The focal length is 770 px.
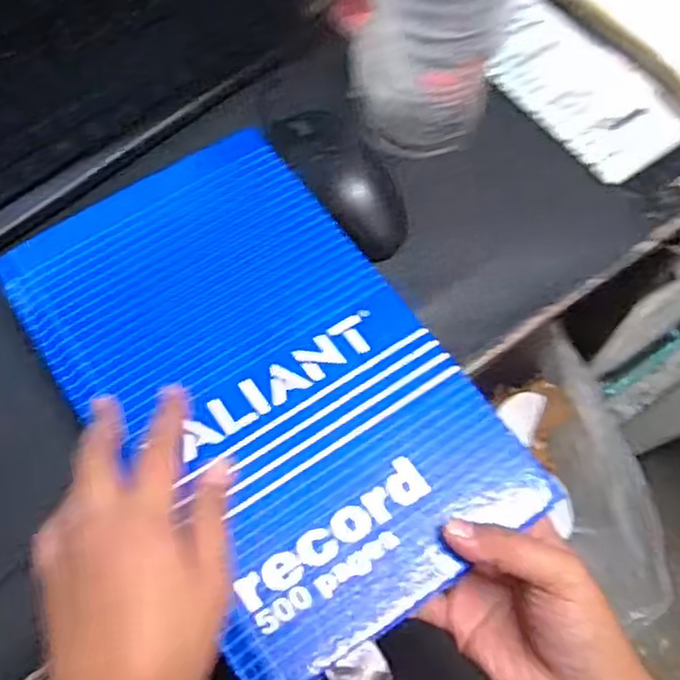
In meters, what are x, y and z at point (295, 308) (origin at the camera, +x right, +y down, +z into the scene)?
(-0.026, -0.017, 0.426)

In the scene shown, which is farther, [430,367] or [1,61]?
[1,61]

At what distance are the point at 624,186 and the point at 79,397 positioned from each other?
0.356 metres

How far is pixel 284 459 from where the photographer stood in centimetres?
37.9

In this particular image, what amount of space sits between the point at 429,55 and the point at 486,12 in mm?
39

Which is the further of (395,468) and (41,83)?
(41,83)

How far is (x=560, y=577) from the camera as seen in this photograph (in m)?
0.353

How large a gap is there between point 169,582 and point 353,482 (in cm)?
11.0

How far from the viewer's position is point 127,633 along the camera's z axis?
0.976 feet

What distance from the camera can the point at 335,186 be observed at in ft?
1.563

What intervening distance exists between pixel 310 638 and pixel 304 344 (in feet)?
0.493

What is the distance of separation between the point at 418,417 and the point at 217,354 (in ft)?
0.364

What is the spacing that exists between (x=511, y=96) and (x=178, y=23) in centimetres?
23.1

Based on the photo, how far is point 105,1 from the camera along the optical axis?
1.709ft

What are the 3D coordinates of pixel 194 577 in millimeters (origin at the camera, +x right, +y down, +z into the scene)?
(-61, 100, 315)

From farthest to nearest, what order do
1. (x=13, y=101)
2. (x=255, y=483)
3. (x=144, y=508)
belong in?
(x=13, y=101), (x=255, y=483), (x=144, y=508)

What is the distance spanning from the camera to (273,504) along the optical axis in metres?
0.367

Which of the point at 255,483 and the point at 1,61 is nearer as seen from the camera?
the point at 255,483

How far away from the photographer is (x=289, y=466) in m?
0.378

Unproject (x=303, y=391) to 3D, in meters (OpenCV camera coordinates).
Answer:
(-0.020, 0.027, 0.398)

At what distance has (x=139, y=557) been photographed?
31.0 centimetres

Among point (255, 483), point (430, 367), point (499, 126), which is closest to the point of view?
point (255, 483)

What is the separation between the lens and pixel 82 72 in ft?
1.633
